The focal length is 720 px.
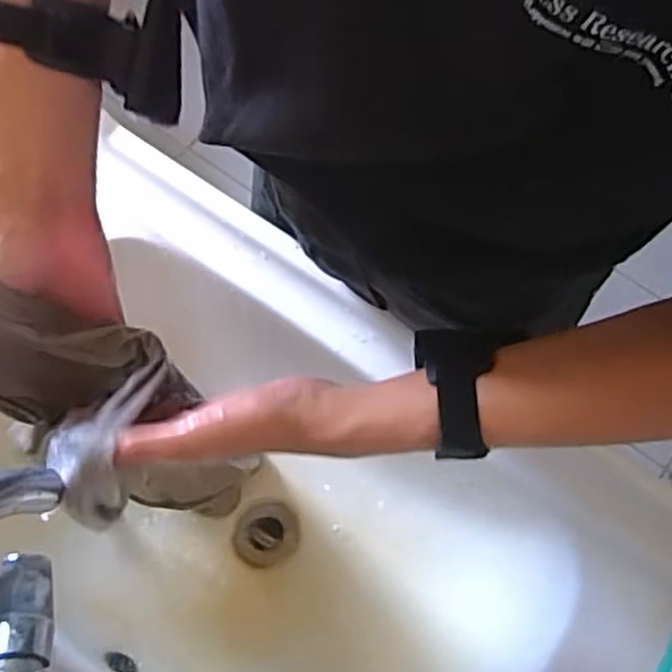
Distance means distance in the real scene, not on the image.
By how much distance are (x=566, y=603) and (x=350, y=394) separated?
0.29 meters

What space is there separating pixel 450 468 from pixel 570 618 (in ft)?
0.53

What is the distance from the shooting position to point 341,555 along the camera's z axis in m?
0.68

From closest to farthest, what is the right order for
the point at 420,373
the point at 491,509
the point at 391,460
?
the point at 420,373 → the point at 491,509 → the point at 391,460

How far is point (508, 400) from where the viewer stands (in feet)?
1.15

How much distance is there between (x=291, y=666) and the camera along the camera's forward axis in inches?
24.37

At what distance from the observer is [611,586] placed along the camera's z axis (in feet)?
1.75

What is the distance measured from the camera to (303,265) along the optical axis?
25.29 inches

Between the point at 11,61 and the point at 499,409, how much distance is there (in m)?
0.31

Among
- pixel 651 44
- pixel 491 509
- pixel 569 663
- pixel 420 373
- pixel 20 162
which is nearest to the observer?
pixel 651 44

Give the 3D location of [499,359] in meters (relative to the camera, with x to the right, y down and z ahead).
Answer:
(0.084, 0.012, 0.363)

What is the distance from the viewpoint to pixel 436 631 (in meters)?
0.60

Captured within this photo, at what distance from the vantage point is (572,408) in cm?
33.4

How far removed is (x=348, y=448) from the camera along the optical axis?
1.257 ft

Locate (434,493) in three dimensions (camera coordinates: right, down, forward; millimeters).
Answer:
(89, 142, 633)

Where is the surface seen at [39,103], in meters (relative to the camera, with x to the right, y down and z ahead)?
(-0.156, -0.123, 0.424)

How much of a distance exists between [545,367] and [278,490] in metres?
0.42

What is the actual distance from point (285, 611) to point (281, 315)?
270 millimetres

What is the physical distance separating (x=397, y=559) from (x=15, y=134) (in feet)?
1.45

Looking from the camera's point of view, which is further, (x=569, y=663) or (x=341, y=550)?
(x=341, y=550)

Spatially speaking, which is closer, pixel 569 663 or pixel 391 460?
pixel 569 663

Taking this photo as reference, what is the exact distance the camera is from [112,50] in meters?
0.44
